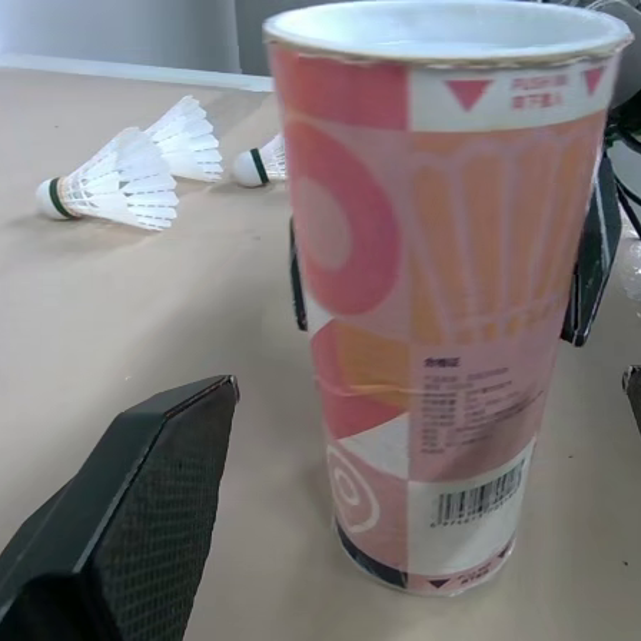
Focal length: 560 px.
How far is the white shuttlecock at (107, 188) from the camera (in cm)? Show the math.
True size: about 4.8 cm
Opposite edges: (104, 218), (114, 138)
Apparent size = sqrt((114 - 104)^2 + (218 - 138)^2) = 81 px
Distance from the camera = focal length * true size / apparent size = 560 * 4.8 / 81 = 33.2 cm
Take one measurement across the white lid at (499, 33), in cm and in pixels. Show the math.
True size: about 6.4 cm
Opposite edges: (265, 33), (630, 33)
Apparent size = 630 - 265 = 365 px
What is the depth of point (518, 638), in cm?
15.0
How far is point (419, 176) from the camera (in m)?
0.09
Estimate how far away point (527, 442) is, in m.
0.14
